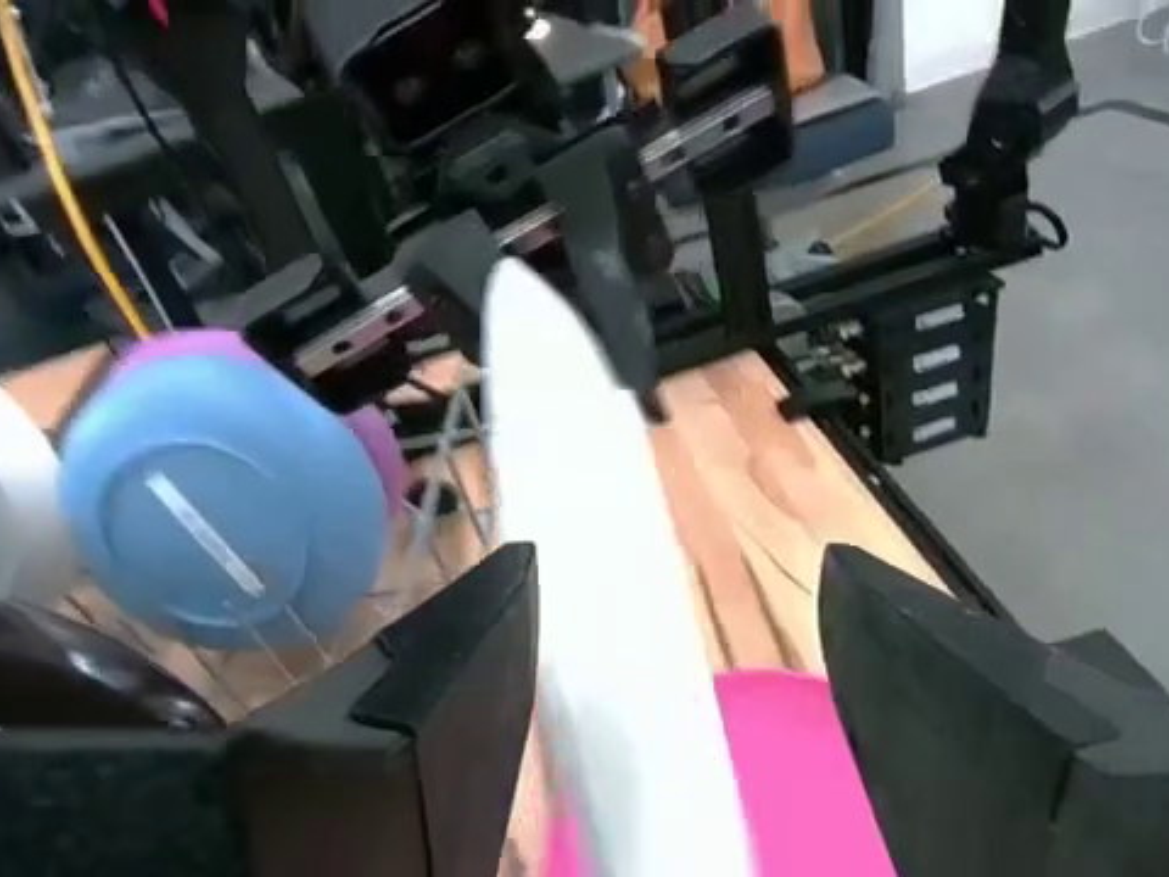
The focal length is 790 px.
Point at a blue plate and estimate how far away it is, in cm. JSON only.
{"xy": [217, 486], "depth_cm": 43.3}
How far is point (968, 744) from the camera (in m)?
0.068
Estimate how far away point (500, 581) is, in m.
0.091
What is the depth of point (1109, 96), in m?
2.184
